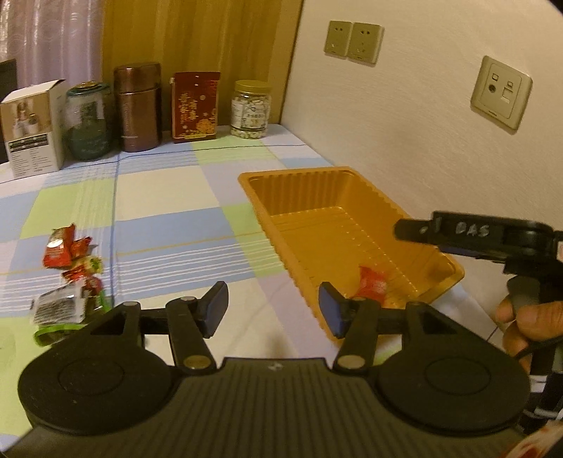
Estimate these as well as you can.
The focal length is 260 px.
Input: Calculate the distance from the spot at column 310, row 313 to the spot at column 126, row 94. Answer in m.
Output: 0.528 meters
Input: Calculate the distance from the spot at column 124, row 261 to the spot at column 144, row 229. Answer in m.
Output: 0.064 meters
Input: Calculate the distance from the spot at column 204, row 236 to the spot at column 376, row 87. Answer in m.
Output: 0.409 meters
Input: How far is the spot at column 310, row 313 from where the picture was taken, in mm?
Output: 278 millimeters
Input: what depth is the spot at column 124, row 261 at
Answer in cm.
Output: 29.3 centimeters
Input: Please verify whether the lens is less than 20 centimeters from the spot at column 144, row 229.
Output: no
